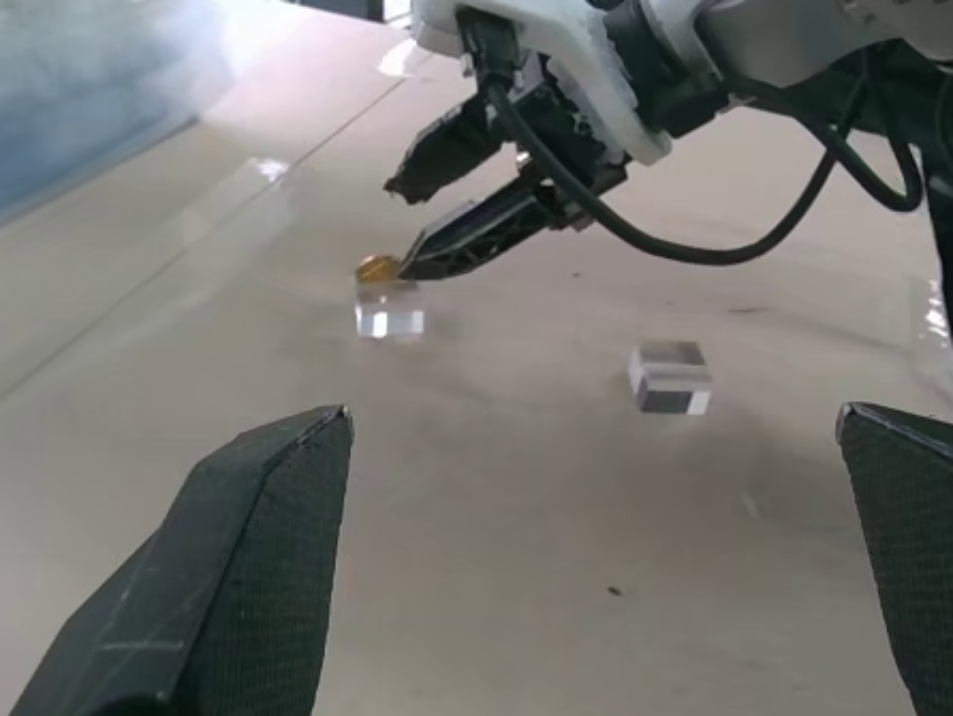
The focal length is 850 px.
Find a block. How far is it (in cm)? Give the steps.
Position in the image: (669, 372)
Endpoints: (631, 378), (710, 378)
Apparent size = 710 - 631 = 79 px
True size: about 3.3 cm
Depth = focal length * true size / apparent size = 850 * 3.3 / 79 = 35.5 cm
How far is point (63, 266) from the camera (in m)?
0.396
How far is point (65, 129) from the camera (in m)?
0.441
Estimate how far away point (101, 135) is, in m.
0.463
